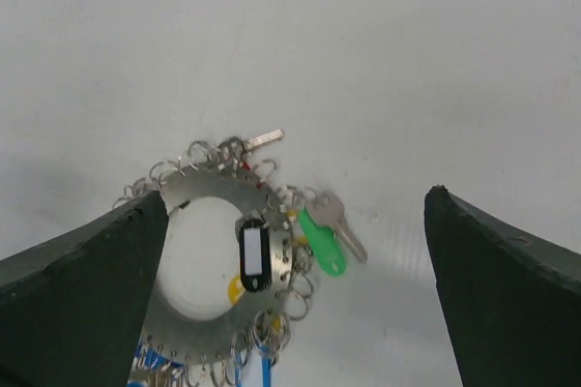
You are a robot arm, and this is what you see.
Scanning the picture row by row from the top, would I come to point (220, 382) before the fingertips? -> No.
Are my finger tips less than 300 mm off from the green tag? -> Yes.
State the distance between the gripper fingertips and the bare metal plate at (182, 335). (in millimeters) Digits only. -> 202
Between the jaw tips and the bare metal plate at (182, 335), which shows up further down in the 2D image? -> The bare metal plate at (182, 335).
